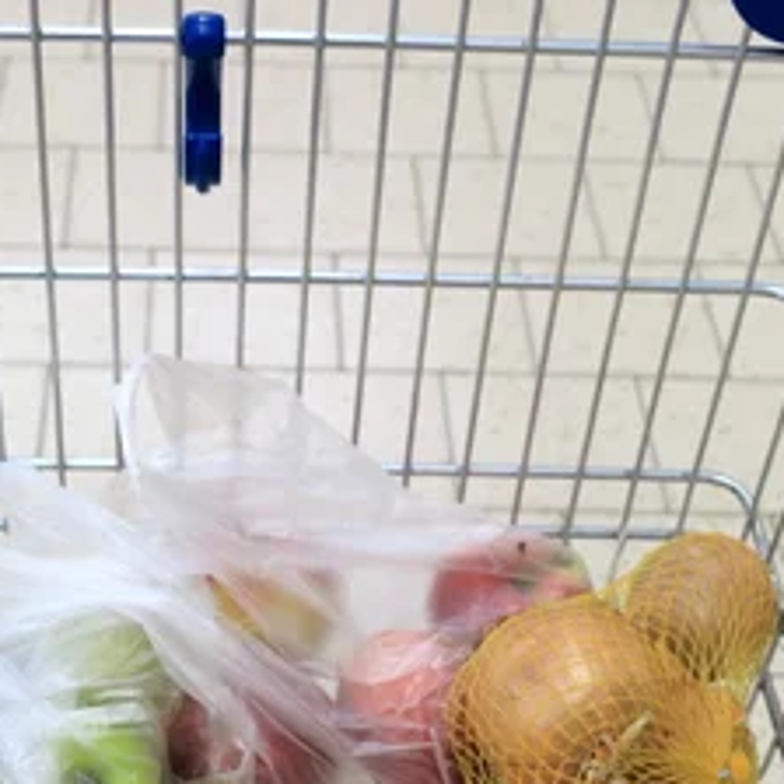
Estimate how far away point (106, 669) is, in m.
0.732
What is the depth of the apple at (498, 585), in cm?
79.7
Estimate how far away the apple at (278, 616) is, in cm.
79.3
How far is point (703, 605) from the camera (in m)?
0.717
